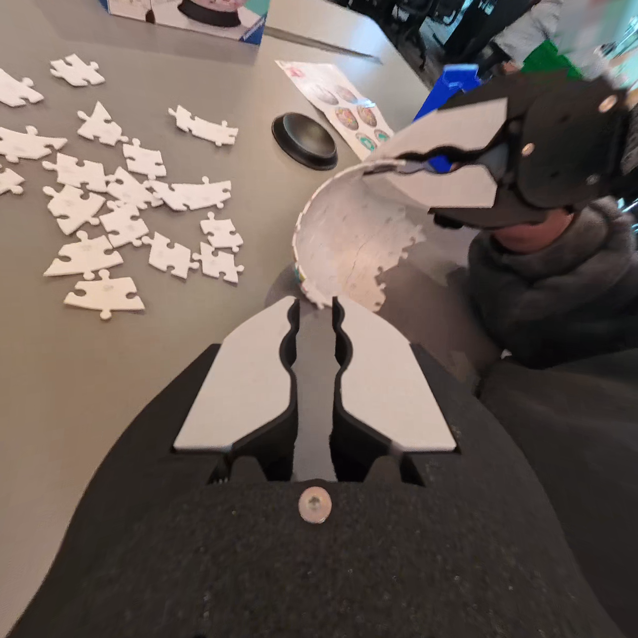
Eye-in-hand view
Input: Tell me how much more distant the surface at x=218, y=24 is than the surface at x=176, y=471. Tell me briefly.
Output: By about 27.9cm.
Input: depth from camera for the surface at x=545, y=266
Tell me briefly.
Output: Depth: 25.7cm.
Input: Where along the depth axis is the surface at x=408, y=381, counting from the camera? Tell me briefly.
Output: Maybe 7.9cm.
